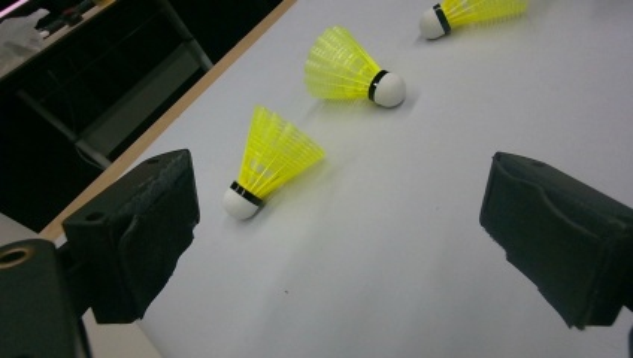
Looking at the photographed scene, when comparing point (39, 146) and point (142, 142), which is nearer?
point (142, 142)

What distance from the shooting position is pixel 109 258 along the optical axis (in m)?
0.064

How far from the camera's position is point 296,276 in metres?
0.199

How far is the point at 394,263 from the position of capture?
0.180 metres

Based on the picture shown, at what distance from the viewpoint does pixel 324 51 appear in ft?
0.877

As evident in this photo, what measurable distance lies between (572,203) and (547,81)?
0.663 feet

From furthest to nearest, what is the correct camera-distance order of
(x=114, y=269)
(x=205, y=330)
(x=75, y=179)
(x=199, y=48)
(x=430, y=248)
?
(x=199, y=48), (x=75, y=179), (x=205, y=330), (x=430, y=248), (x=114, y=269)

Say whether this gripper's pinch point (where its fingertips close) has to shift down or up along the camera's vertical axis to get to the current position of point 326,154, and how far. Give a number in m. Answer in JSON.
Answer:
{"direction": "up", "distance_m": 0.022}

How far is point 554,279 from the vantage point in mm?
72

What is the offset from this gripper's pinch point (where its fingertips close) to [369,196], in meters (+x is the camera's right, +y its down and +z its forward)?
(0.026, 0.009, 0.106)

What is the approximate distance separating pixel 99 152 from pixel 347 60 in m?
1.623

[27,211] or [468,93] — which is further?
[27,211]

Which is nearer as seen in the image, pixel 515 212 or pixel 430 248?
pixel 515 212

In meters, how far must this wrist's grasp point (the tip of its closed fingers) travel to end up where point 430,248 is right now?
0.092

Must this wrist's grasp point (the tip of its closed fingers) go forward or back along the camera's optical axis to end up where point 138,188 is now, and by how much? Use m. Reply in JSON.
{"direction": "back", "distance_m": 0.038}

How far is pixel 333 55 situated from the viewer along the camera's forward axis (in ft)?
0.874

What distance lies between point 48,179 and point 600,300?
1794mm

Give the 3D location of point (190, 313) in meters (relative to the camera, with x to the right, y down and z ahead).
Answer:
(-0.083, 0.088, 0.212)

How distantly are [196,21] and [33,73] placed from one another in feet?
3.294

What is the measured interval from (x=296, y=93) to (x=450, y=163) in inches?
7.57

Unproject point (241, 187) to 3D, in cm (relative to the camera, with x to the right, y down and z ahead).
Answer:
(-5.5, 0.6, 23.5)

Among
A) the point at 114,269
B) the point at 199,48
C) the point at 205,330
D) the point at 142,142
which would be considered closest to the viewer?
the point at 114,269

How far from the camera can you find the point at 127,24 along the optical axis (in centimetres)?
155.2

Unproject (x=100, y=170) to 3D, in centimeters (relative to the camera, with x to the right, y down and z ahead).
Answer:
(-103.4, -4.1, 154.1)

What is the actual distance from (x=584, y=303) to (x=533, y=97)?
0.642ft

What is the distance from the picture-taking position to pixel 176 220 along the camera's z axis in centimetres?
8.5

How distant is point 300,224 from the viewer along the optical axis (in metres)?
0.225
